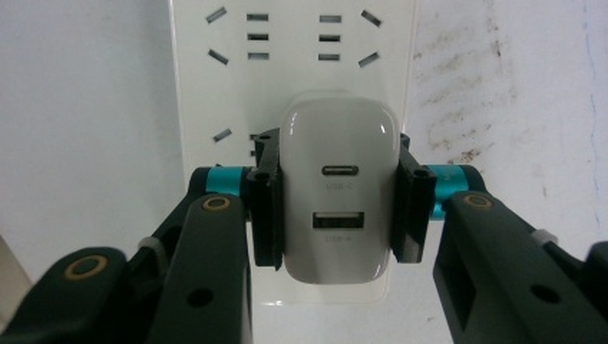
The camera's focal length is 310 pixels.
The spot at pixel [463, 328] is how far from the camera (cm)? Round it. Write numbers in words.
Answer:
six centimetres
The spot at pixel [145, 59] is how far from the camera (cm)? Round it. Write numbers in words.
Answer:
fourteen centimetres
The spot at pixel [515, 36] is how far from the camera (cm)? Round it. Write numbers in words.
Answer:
fourteen centimetres
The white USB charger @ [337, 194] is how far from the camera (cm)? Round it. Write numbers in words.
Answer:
eight centimetres
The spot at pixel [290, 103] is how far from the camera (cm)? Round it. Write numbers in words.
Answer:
twelve centimetres
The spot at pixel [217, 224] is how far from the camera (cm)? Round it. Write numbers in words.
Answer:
six centimetres
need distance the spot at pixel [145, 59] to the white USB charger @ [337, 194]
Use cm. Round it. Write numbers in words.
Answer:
eleven centimetres
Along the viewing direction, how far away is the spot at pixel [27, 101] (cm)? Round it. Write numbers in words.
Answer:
fourteen centimetres
